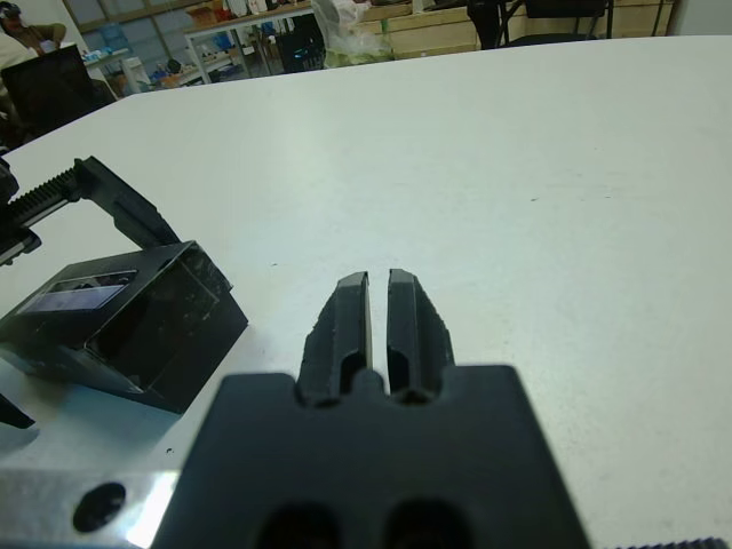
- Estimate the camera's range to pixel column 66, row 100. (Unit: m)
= 1.53
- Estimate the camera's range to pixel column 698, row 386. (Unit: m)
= 0.11
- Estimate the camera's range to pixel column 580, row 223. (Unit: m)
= 0.18
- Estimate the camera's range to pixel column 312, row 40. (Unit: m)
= 3.06
